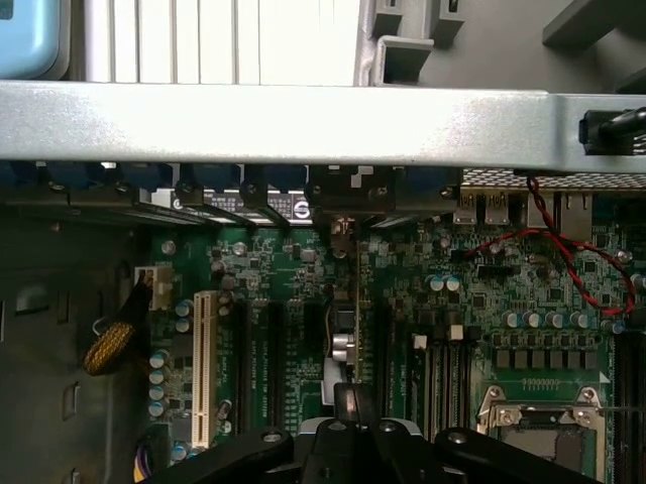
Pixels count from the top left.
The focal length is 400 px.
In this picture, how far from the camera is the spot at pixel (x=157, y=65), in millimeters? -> 252
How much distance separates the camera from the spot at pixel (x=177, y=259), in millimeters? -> 232
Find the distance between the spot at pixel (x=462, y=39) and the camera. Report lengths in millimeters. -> 249
